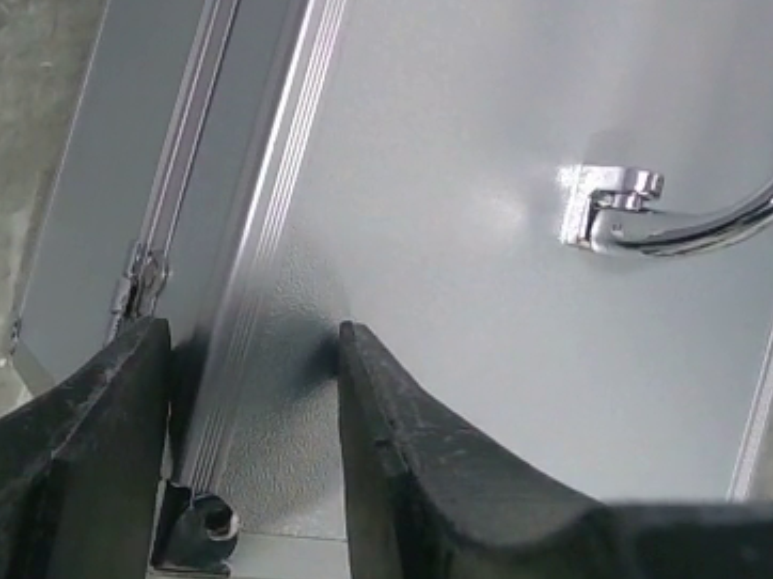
the chrome latch @ column 601, row 189 offset from the jaw tips along pointing direction: 39 millimetres
L/R offset from the fingertips to the chrome latch @ column 601, row 189: Right: 64 millimetres
